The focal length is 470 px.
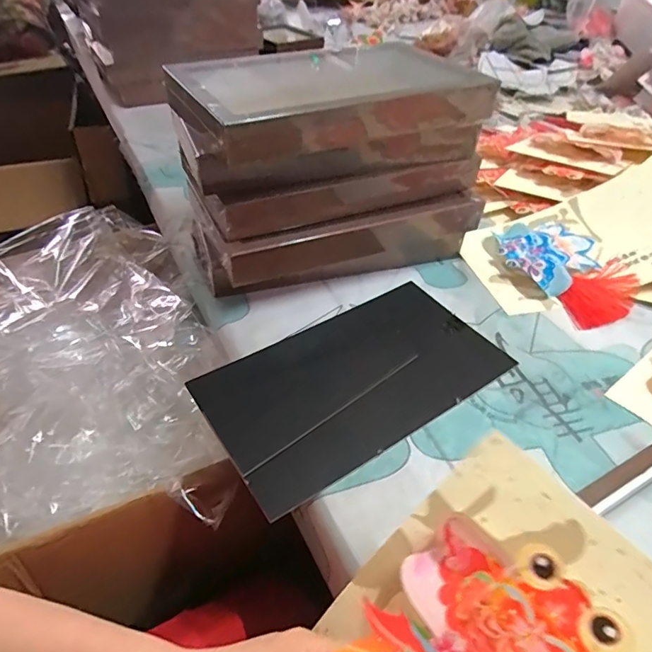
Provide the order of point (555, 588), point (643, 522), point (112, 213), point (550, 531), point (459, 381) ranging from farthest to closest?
1. point (112, 213)
2. point (459, 381)
3. point (643, 522)
4. point (550, 531)
5. point (555, 588)

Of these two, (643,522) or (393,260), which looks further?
(393,260)

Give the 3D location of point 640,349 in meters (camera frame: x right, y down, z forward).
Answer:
(0.370, 0.027, 0.582)

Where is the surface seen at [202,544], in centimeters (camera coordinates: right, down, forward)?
(-14.3, 25.2, 54.4)

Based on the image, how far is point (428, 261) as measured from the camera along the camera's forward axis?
67.5 centimetres

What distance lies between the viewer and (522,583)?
0.806ft

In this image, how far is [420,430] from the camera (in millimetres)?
466

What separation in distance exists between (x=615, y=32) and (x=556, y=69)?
1.466ft

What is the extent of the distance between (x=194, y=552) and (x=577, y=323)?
53.5cm

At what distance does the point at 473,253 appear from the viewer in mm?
685

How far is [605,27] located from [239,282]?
165.3 cm

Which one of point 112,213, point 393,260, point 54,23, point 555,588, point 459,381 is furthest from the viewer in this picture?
point 54,23

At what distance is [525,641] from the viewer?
0.237 meters

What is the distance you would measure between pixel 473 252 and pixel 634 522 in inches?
15.18

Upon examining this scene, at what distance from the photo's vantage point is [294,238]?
540mm

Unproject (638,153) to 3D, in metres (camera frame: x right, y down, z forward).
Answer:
(0.521, -0.288, 0.819)

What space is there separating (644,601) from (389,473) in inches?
8.58

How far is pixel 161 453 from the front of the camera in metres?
0.574

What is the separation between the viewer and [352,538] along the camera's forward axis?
1.351 feet

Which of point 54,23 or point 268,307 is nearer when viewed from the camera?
point 268,307

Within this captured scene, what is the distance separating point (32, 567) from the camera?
443mm

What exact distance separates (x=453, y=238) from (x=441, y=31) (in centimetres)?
99.8

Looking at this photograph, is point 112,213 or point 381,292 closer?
point 381,292
